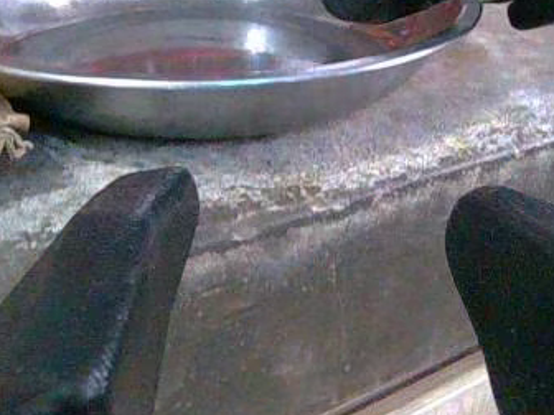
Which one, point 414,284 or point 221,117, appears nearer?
point 221,117

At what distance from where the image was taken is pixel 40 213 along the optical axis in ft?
0.486

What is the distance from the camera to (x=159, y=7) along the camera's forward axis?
27.0 centimetres

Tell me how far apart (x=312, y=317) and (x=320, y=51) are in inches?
4.45

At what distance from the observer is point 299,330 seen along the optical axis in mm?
174

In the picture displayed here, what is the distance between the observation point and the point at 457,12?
19.7 cm

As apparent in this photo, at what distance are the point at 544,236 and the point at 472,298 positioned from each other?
0.022 m

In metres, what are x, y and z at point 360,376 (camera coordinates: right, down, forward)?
(0.024, 0.049, 0.200)

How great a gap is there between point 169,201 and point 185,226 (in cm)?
1.1

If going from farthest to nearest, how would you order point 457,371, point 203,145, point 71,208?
1. point 457,371
2. point 203,145
3. point 71,208

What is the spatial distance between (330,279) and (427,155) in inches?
1.68

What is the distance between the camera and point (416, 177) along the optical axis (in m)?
0.172

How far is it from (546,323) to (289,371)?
113 mm

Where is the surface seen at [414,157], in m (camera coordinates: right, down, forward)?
(0.037, -0.014, 0.178)

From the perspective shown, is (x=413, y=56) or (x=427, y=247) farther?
(x=427, y=247)

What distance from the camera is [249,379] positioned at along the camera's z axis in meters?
0.174

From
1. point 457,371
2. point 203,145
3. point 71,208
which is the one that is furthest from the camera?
point 457,371

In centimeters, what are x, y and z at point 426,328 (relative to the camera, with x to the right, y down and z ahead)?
(4.5, 3.6, 20.5)

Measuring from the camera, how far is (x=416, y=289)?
0.192 m

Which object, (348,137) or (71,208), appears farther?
(348,137)

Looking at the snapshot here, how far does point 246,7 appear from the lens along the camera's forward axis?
0.277 meters

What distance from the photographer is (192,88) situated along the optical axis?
0.476 ft

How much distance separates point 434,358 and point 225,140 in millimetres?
100
